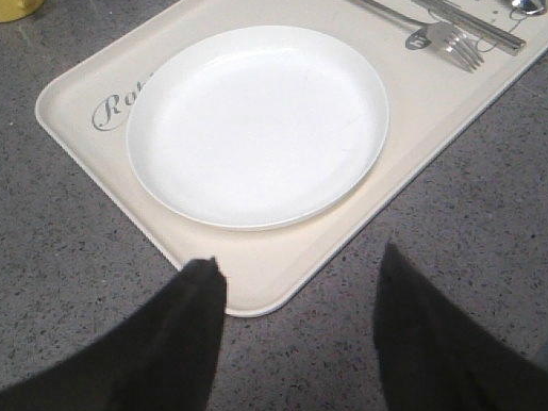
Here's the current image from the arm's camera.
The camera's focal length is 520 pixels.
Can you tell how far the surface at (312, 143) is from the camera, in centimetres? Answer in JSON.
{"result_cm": 36.6}
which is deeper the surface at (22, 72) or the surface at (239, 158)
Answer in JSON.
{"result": "surface at (22, 72)"}
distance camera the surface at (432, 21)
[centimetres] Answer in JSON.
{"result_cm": 42.0}
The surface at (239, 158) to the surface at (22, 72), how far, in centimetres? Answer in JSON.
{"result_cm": 22.2}
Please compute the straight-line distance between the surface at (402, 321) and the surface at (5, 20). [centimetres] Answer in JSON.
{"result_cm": 51.3}
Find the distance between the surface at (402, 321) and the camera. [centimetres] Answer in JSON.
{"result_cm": 10.3}
